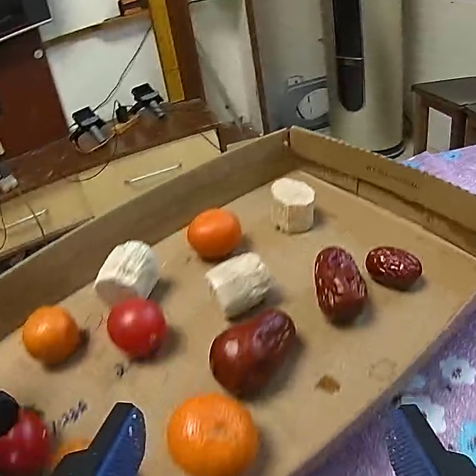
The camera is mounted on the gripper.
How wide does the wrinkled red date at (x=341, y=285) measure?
2.6 centimetres.
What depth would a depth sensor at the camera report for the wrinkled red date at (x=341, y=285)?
21.8 centimetres.
